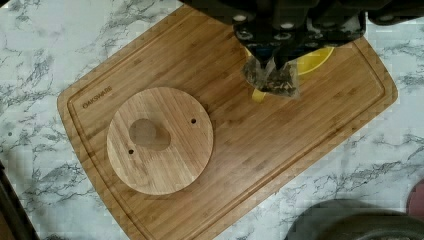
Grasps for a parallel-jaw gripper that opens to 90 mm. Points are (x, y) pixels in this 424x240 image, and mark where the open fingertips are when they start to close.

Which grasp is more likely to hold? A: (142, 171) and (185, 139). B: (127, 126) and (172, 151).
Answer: B

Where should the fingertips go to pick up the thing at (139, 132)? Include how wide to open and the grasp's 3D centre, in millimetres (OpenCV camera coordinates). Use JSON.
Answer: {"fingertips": [[143, 156], [159, 115]], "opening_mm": 52, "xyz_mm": [-78, 22, 371]}

